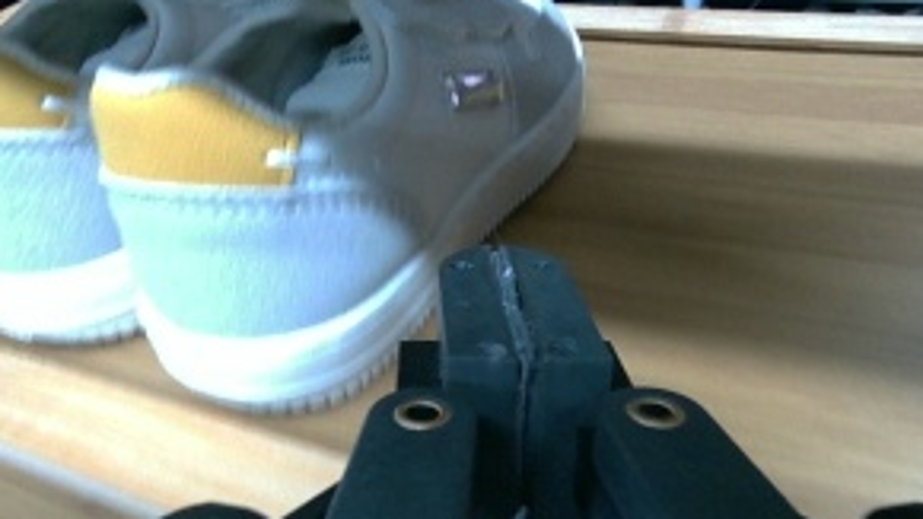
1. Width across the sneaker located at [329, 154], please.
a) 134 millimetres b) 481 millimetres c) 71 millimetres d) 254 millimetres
c) 71 millimetres
